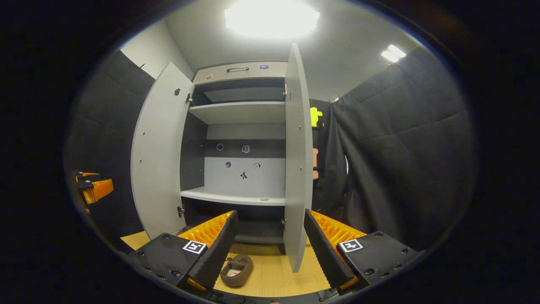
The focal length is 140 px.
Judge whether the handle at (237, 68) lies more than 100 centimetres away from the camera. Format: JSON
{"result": false}
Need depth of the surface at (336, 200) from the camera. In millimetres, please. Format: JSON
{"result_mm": 1130}
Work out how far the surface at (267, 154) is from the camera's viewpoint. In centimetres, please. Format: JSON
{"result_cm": 87.0}
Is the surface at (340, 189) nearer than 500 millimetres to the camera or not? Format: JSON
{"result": false}
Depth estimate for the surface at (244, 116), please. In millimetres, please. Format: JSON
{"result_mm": 749}
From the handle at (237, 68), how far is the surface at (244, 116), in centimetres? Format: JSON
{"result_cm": 33.7}
